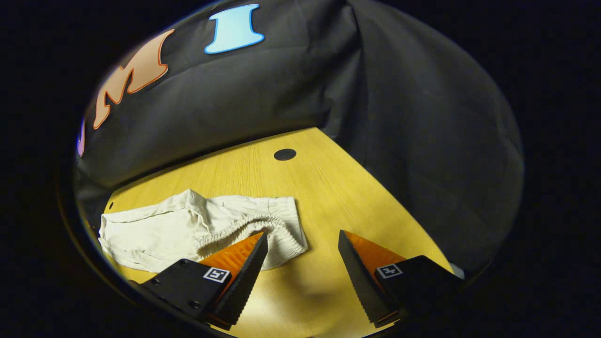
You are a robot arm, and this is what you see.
Q: which is nearer, the spot at x=396, y=228 or the spot at x=377, y=132
A: The spot at x=396, y=228
Q: Estimate depth: the spot at x=305, y=237.
A: About 19.4 cm
Q: Along the viewing direction, how far away is the spot at x=384, y=98?
A: About 44.1 cm
Q: From the camera, how far is the spot at x=236, y=154?
A: About 40.9 cm
